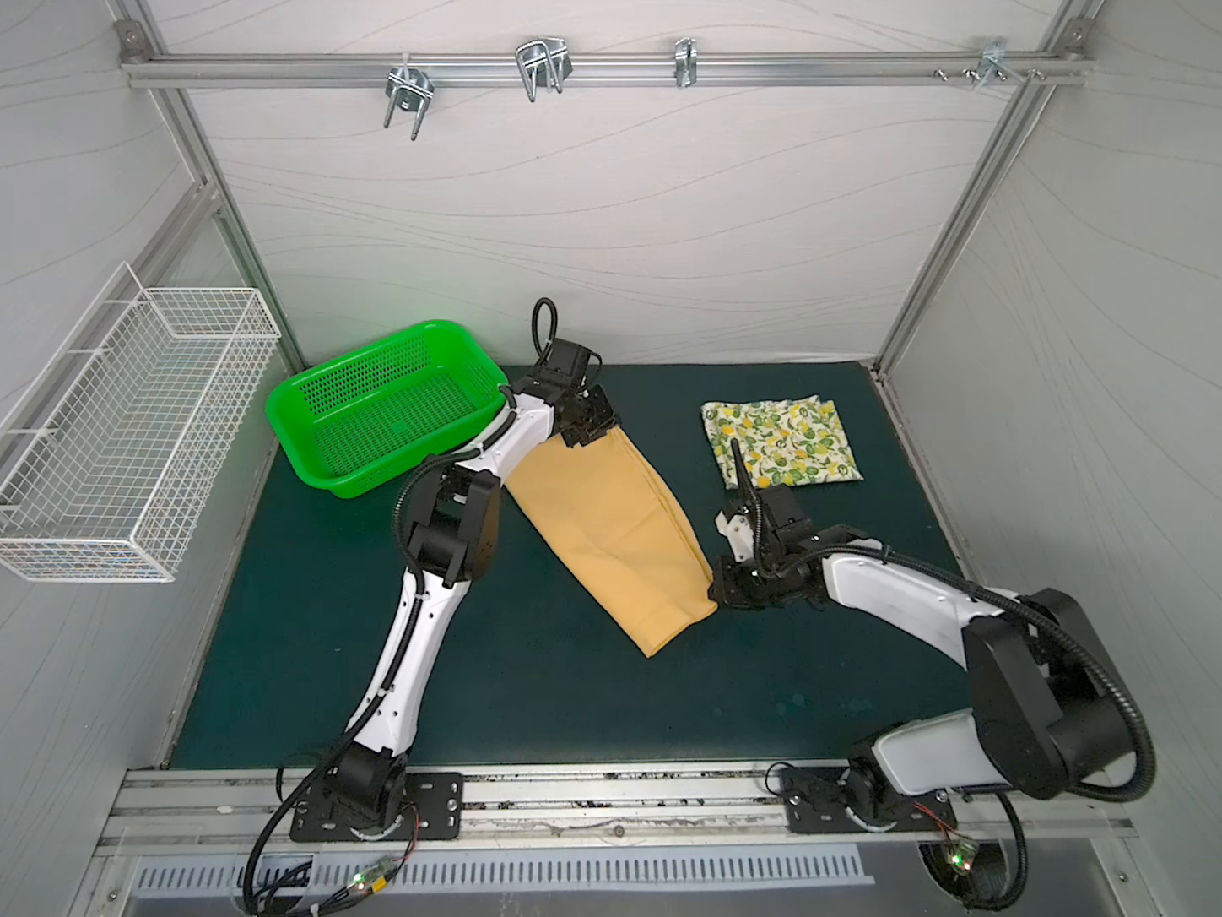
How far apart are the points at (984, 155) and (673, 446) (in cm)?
65.8
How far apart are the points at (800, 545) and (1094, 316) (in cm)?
50.4
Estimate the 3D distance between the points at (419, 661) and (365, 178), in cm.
72.0
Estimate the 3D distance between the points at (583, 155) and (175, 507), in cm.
71.5
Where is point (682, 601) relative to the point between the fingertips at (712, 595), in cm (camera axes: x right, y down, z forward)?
-4.7, 0.5, -1.3
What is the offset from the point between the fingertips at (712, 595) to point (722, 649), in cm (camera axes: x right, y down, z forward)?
0.9, 7.1, -2.5
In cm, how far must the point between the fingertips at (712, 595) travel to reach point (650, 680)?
15.2
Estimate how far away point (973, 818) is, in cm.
77.3
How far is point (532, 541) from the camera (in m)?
0.985
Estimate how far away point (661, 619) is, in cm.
88.4
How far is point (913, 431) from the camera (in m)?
1.205
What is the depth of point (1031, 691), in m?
0.444
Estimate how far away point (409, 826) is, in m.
0.731
